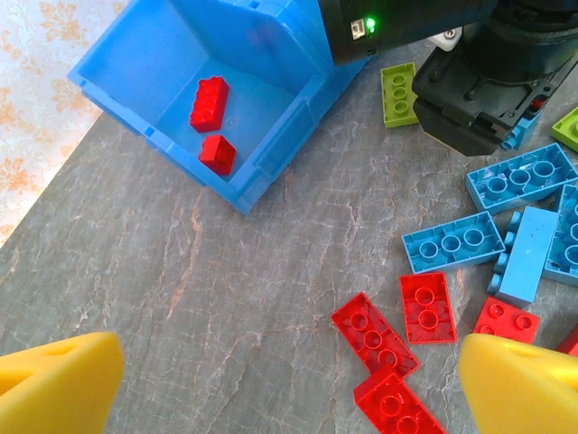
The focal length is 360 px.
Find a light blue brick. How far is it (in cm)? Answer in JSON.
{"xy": [518, 268], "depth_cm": 22.9}
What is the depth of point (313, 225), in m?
0.330
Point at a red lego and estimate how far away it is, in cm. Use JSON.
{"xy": [372, 338], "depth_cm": 25.9}
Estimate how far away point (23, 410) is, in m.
0.061
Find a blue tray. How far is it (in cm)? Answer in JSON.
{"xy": [141, 72], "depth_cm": 42.1}
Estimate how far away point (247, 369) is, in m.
0.303
